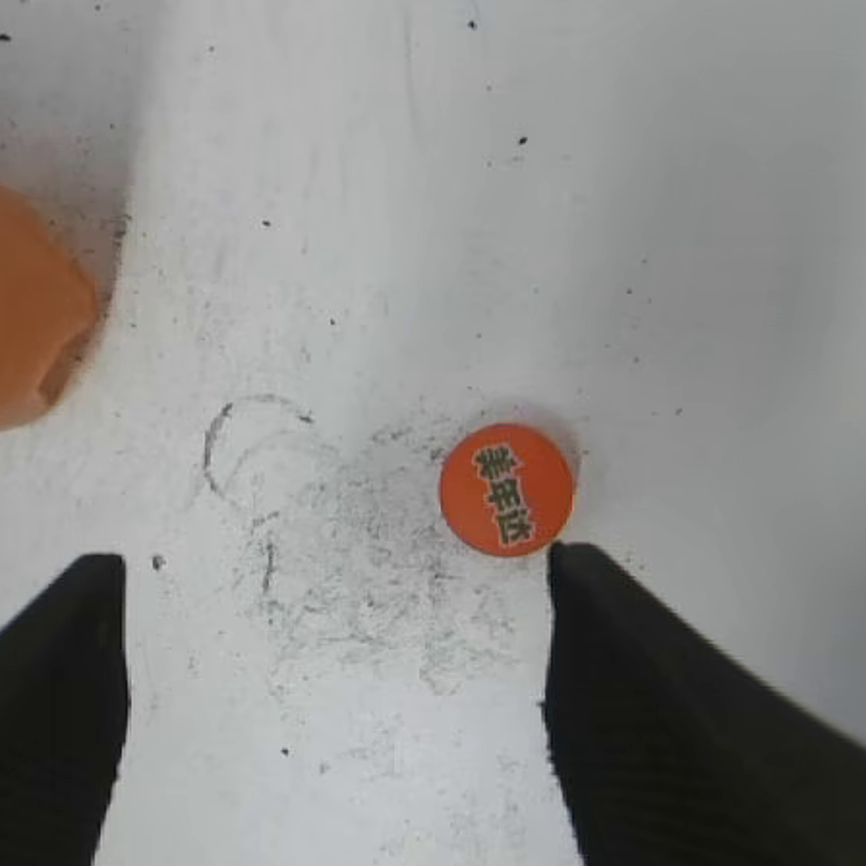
[request] Sideways distance, fingertips to the orange disc? Tell me briefly.
[reply] Estimate: 3.8 cm to the right.
[request] What's the distance from my viewpoint to the orange disc? Tell me briefly.
[reply] Estimated at 20.5 cm.
